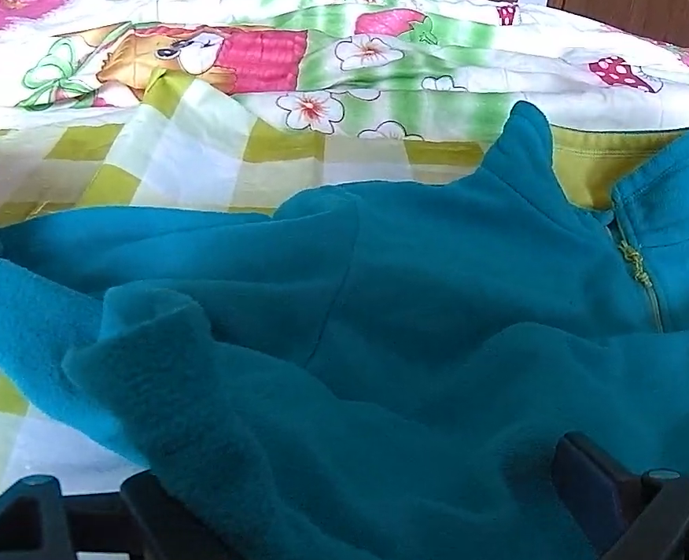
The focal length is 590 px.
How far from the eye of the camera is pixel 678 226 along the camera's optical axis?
301 mm

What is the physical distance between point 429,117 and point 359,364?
0.957 feet

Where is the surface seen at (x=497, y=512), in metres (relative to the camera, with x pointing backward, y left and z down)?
(-0.143, -0.040, 0.062)

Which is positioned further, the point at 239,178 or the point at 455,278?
the point at 239,178

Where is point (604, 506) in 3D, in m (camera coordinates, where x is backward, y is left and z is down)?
(-0.104, -0.052, 0.046)

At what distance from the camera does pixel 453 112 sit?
445 millimetres

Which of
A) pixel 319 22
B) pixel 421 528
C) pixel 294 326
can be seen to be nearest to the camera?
pixel 421 528

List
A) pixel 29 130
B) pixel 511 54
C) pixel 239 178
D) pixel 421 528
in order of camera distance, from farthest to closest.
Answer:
1. pixel 511 54
2. pixel 29 130
3. pixel 239 178
4. pixel 421 528

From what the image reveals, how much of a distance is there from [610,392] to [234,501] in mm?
147

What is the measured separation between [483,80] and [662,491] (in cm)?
45.9

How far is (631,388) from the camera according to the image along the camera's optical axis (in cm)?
19.8

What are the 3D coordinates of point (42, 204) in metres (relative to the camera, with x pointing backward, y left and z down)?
(-0.324, 0.186, -0.047)

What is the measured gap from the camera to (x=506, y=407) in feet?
0.588

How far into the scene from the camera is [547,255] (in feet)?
0.896

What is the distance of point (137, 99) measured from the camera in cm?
46.6

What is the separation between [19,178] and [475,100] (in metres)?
0.350

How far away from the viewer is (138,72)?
467 millimetres

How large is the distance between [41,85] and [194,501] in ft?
1.651

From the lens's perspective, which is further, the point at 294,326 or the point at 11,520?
the point at 294,326

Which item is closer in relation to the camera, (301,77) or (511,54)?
(301,77)

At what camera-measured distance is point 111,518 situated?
0.088 meters

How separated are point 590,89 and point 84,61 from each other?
18.29 inches

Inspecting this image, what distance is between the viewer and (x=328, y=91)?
1.457 feet
